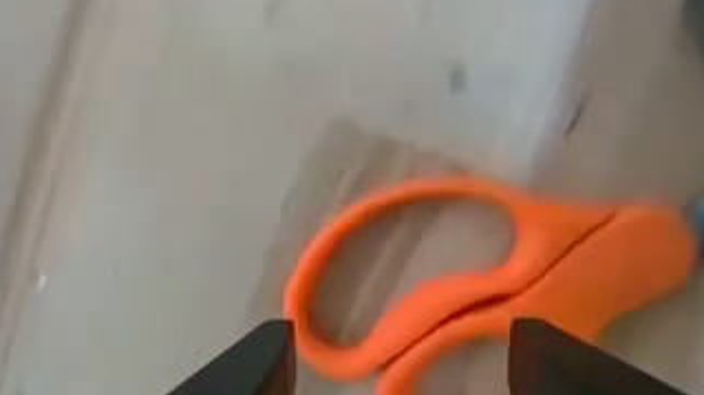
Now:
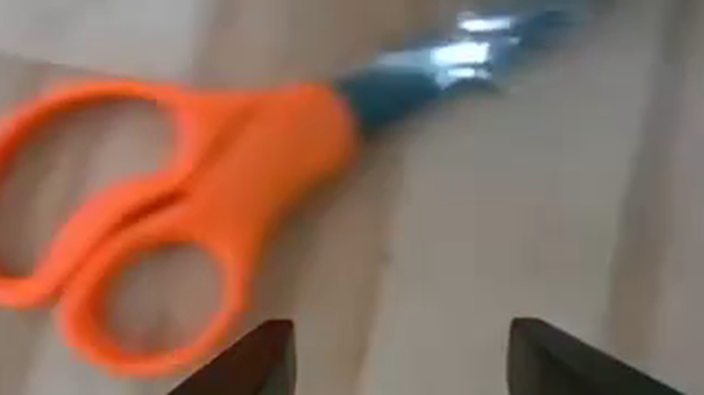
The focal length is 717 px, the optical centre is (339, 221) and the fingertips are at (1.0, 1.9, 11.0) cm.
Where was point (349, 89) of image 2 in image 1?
[690, 212]
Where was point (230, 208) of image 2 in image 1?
[557, 316]
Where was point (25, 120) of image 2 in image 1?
[368, 209]
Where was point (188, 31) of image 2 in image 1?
[541, 131]
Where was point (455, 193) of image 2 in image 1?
out of view
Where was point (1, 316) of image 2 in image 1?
[315, 381]
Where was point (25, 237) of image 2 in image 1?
[354, 314]
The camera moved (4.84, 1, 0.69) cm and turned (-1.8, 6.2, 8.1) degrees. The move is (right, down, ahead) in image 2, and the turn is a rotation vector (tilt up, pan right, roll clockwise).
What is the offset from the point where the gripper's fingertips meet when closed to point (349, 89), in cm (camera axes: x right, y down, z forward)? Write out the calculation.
Same point in image 1: (690, 212)
Lens distortion: small
With the camera's turn undone = (690, 212) rotated by (1.8, -6.2, -8.1) degrees = (593, 148)
Shift in x = 593 - 349 = 244 px
Pixels from centre = 593 - 339 = 254 px
Depth = (focal length * move right - pixels from centre * move ahead) / shift = (717 * 4.84 - 254 * 0.69) / 244 = (3470.28 - 175.26) / 244 = 3295.02 / 244 = 13.5 cm
Right of the camera = (x - centre x) * depth / focal length = (349 - 339) * 13.5 / 717 = 0.2 cm
Down from the camera = (y - centre y) * depth / focal length = (89 - 221) * 13.5 / 717 = -2.5 cm
From the fingertips = (right, down, depth) - fingertips = (0.2, -2.5, 13.5) - (1.0, 1.9, 11.0) = (-0.8, -4.4, 2.5) cm
Between the fingers? no
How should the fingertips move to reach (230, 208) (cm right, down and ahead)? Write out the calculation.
Same point in image 1: (557, 316)
Lens distortion: small
With the camera's turn undone = (557, 316) rotated by (1.8, -6.2, -8.1) degrees = (484, 266)
Shift in x = 484 - 230 = 254 px
Pixels from centre = 484 - 339 = 145 px
Depth = (focal length * move right - pixels from centre * move ahead) / shift = (717 * 4.84 - 145 * 0.69) / 254 = (3470.28 - 100.05) / 254 = 3370.23 / 254 = 13.3 cm
Right of the camera = (x - centre x) * depth / focal length = (230 - 339) * 13.3 / 717 = -2.0 cm
Down from the camera = (y - centre y) * depth / focal length = (208 - 221) * 13.3 / 717 = -0.2 cm
From the fingertips = (right, down, depth) - fingertips = (-2.0, -0.2, 13.3) - (1.0, 1.9, 11.0) = (-3.0, -2.1, 2.3) cm
Between the fingers? no
